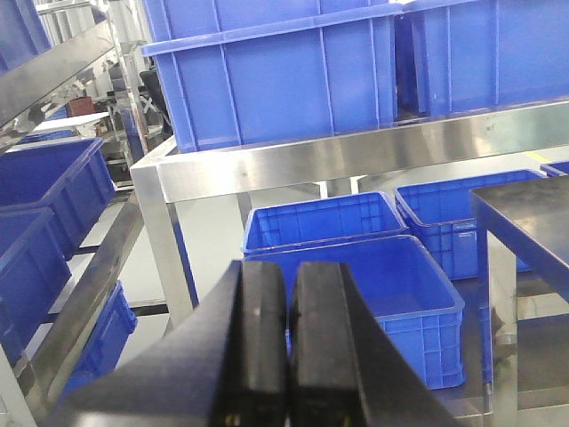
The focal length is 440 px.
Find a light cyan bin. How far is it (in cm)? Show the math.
Location: (261, 71)
Edges: (159, 76), (395, 76)
Size in the image = 395 - 159 = 236 px
Actual size ≈ 32.2 cm
Distance = focal length × actual size / size in the image = 440 × 32.2 / 236 = 60.0 cm
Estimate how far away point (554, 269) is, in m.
0.417
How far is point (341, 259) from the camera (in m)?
1.031
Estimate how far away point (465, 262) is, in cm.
115.4
